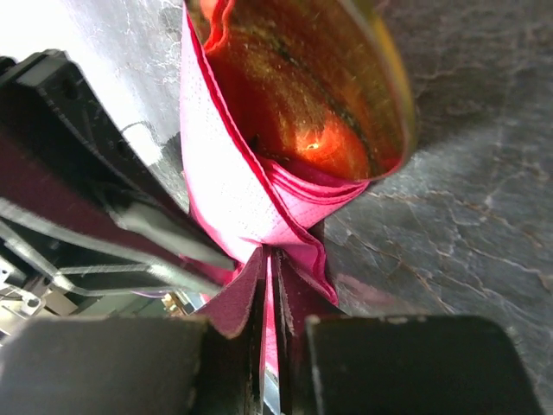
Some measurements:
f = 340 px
(1) How far is it from point (x=343, y=224) over to point (x=485, y=225)? I need it in centimeters.
Solution: Around 4.1 centimetres.
(2) So is point (x=343, y=224) further from the camera than 4 centimetres, would you say?
Solution: Yes.
(3) Farther one, point (x=129, y=171) or point (x=187, y=66)?
Solution: Point (x=129, y=171).
